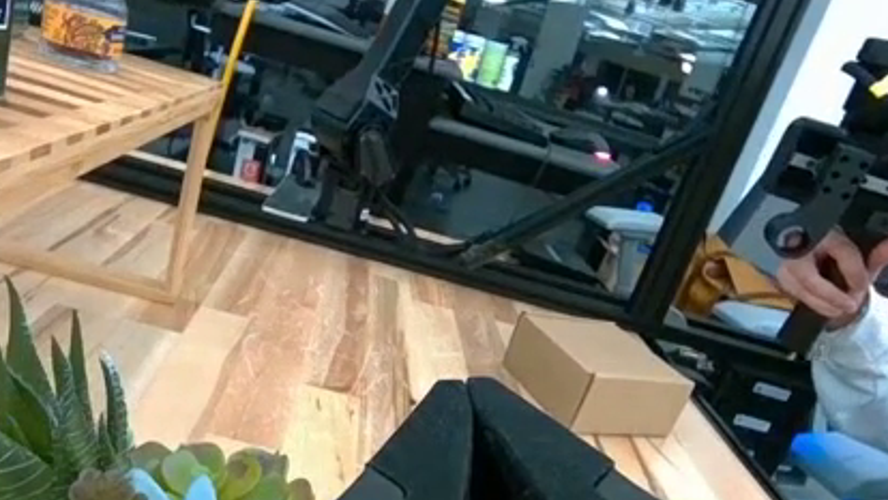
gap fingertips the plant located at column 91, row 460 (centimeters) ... 12.5
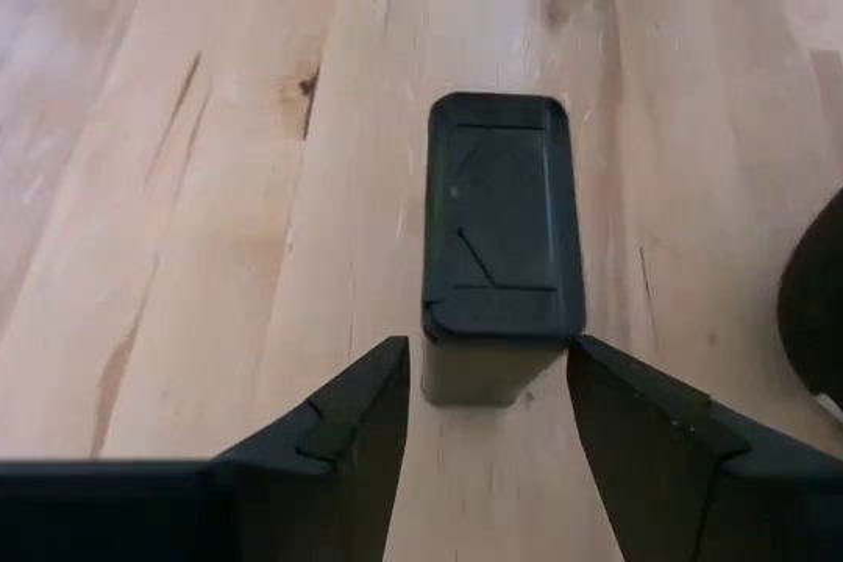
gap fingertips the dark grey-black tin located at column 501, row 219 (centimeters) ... 3.2
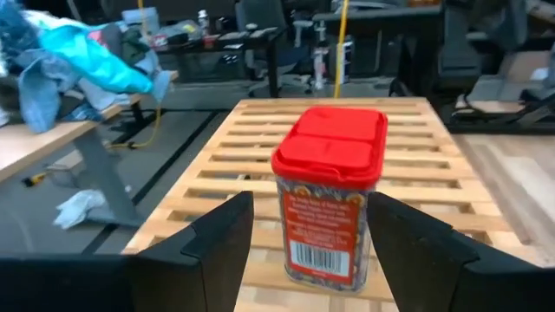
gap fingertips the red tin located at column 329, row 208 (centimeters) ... 2.0
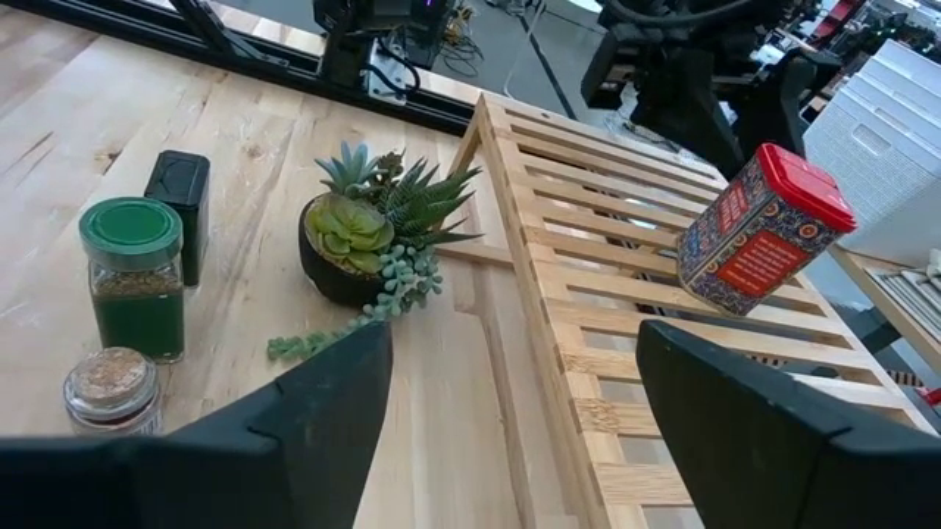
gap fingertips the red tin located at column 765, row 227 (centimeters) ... 19.6
